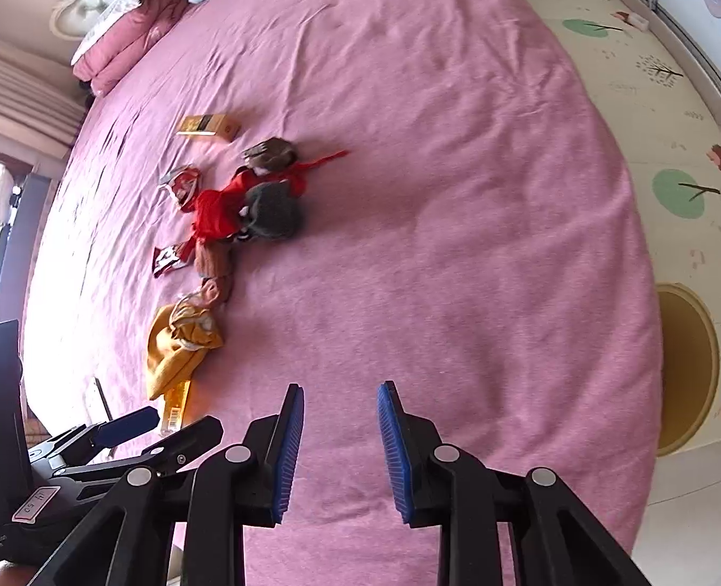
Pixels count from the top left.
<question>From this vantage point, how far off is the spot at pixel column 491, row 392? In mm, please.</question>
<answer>233 millimeters</answer>
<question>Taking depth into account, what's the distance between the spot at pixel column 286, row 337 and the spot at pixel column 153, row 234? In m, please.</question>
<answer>0.349 meters</answer>
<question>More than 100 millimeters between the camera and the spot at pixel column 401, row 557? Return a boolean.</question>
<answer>True</answer>
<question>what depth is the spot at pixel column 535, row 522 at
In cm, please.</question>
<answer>5.1 centimeters</answer>
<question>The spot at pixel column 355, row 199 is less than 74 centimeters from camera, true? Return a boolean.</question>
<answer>True</answer>
